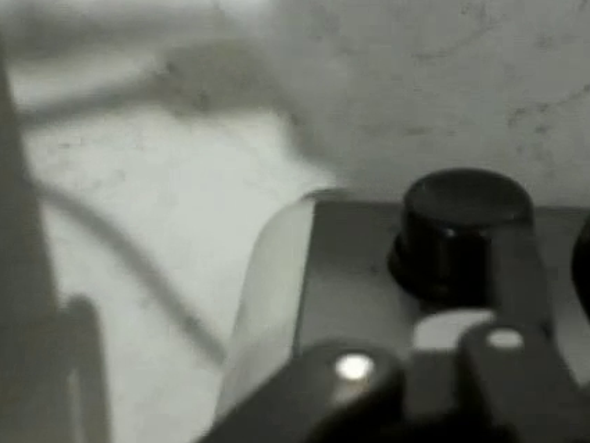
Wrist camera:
Depth to point (x=281, y=438), please. Write numbers in words. -> Four inches.
What's the camera depth reading for point (x=245, y=6)? Write numbers in words. -> Nine inches.
Point (x=10, y=364) — depth? Write numbers in words. -> Eleven inches.
Depth of point (x=415, y=159) from the viewer? Write numbers in words. -> Ten inches.
Give me the depth of point (x=361, y=115). Write numbers in words. -> Nine inches.
Quick one: depth of point (x=61, y=217)? Write numbers in words. -> Ten inches.
Need depth of point (x=303, y=256) from the camera. Write numbers in words. -> Eight inches.
